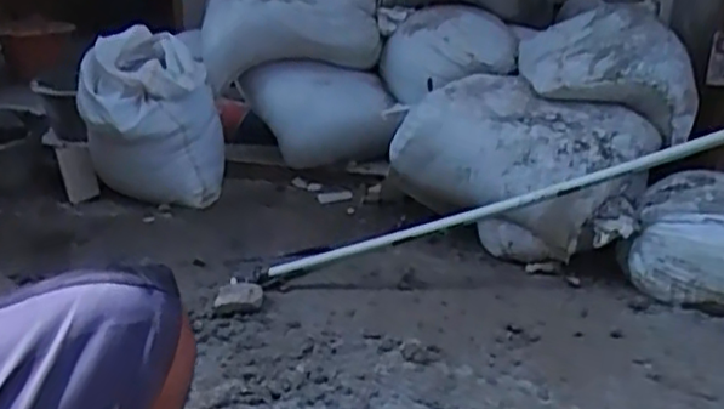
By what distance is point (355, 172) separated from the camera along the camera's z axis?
194.6 cm

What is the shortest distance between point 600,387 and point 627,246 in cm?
35.8

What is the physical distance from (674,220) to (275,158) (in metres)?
0.992

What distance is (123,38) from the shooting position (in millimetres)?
1898

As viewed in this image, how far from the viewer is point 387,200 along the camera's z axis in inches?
73.59

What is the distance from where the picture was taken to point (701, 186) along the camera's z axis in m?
1.465

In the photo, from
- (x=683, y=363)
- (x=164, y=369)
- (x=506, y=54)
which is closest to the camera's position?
(x=164, y=369)

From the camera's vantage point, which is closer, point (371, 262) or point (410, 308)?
point (410, 308)

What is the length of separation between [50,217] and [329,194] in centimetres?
63.5

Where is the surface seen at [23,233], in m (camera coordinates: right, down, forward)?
(-0.737, 0.063, 1.741)

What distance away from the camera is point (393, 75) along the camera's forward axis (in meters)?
1.960

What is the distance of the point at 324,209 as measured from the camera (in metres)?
1.888

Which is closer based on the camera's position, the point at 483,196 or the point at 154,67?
the point at 483,196

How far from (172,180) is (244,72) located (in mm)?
375

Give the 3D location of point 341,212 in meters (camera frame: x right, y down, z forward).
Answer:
(-0.048, 0.020, 1.868)

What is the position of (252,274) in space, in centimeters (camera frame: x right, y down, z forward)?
(-20.7, 13.3, 151.6)

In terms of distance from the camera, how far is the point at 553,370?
120.9 cm

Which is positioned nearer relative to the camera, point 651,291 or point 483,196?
point 651,291

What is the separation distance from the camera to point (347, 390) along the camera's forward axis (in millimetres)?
1177

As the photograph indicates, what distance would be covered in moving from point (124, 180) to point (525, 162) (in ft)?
3.072

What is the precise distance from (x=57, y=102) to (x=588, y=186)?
1386 mm

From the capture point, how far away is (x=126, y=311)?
1.670 feet

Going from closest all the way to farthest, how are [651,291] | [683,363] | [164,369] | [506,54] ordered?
[164,369], [683,363], [651,291], [506,54]
